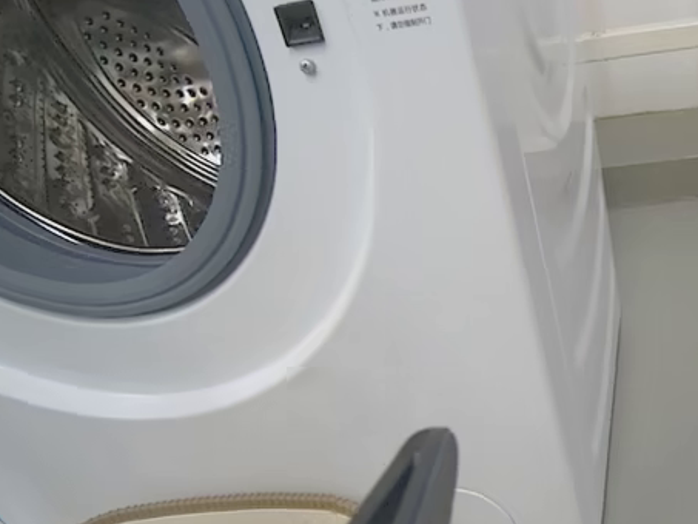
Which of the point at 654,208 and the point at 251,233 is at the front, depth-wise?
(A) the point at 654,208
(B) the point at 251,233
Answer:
(B)
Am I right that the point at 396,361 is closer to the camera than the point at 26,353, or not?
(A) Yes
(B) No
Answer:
(A)
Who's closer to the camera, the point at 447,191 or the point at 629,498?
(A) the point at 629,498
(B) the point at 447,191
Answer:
(B)
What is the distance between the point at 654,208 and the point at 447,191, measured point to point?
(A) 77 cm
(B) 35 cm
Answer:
(A)
